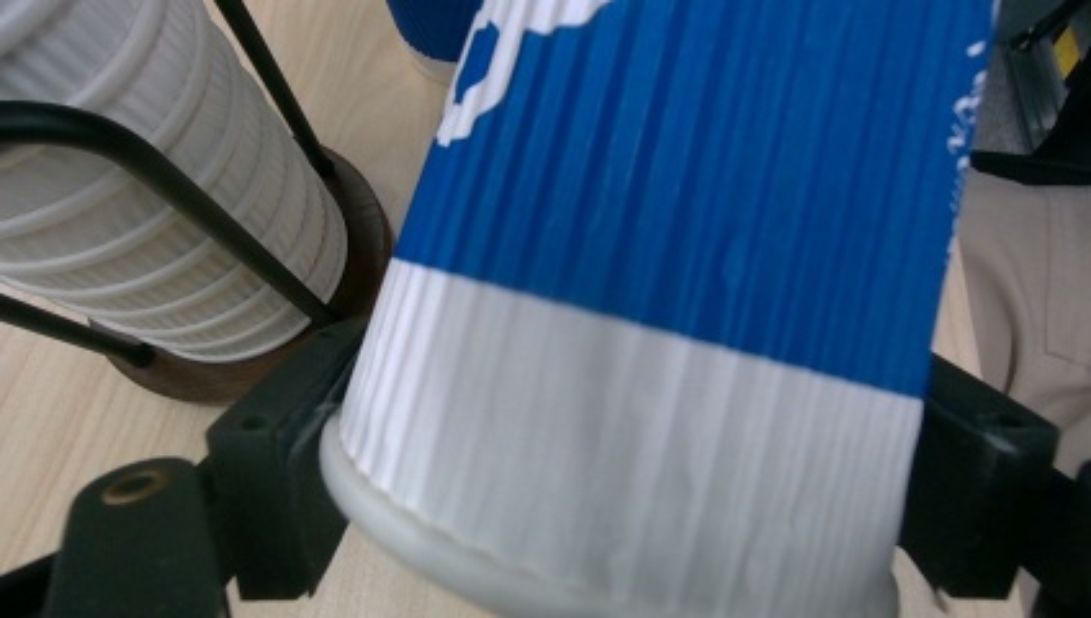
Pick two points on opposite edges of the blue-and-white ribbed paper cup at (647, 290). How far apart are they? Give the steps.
True size ≈ 5.7 cm
Edges: (398, 249), (931, 338)
Size in the image = √((931 - 398)² + (338 - 249)²) = 540 px
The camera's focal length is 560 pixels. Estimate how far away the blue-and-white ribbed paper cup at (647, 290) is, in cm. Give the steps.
Depth = focal length · true size / size in the image = 560 · 5.7 / 540 = 5.9 cm
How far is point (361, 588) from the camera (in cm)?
17.5
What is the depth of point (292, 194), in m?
0.160
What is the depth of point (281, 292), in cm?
15.7
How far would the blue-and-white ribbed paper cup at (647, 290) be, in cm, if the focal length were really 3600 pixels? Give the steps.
Depth = focal length · true size / size in the image = 3600 · 5.7 / 540 = 38.0 cm
